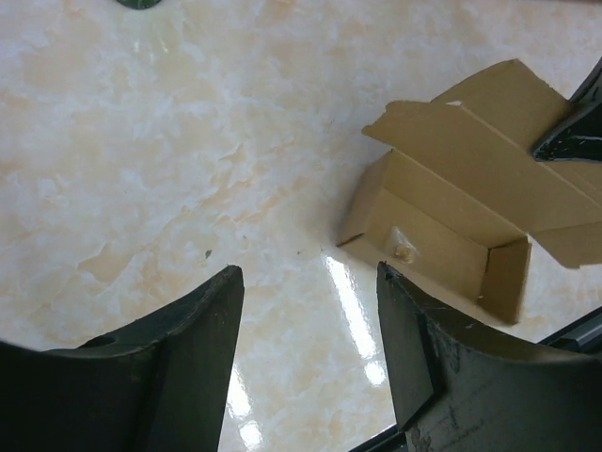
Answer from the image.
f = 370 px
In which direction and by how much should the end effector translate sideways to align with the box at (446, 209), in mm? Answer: right 144 millimetres
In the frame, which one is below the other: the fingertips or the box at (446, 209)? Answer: the fingertips
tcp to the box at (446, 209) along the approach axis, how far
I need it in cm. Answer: 18.1 centimetres
